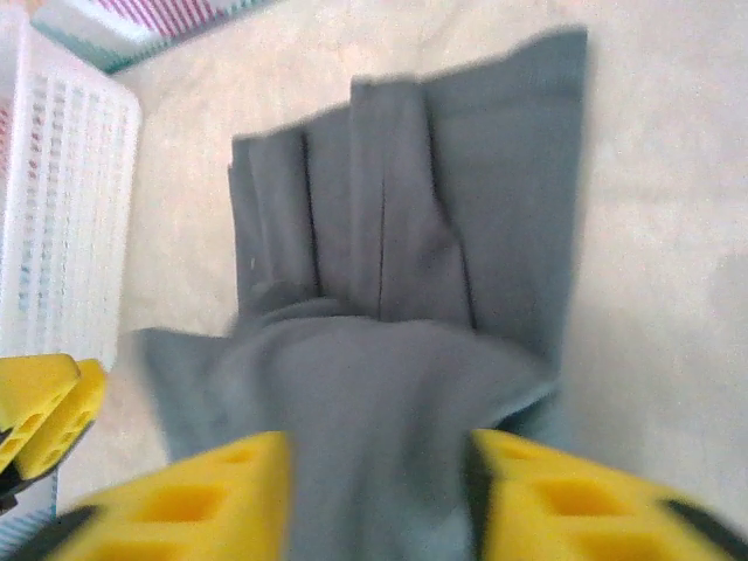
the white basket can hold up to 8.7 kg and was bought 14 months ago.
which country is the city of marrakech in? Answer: morocco
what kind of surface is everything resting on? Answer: a pale beige surface
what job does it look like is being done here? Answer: folding a grey piece of clothing
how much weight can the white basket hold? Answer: 8.7 kg
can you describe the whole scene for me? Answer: a dark grey piece of clothing lies partly folded on a pale surface, with blurry yellow gripper fingers in front of it. another yellow gripper pokes in from the left, near a white plastic basket with holes. some striped fabric shows in the top left corner.
To get my fingers lined up with the grey t-shirt located at (468, 199), which way and how far do I move sideways? In millimeters, please. Answer: 45 mm right
